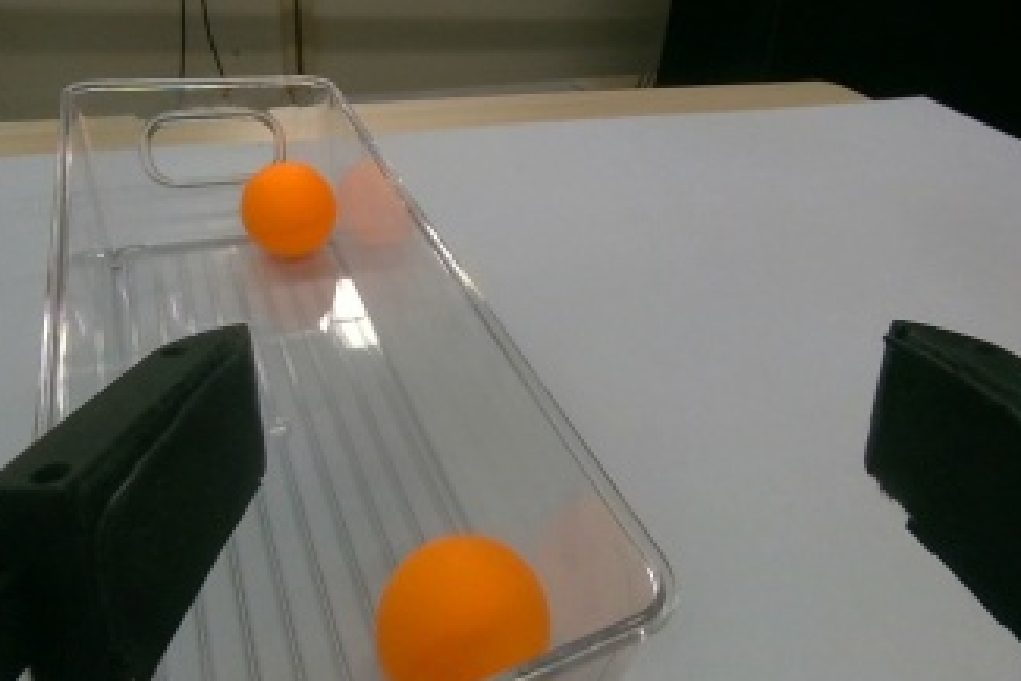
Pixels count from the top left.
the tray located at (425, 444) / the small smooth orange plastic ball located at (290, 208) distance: 0.114 m
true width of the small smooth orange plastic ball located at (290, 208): 0.036 m
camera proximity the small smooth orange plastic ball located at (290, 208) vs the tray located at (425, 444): the tray
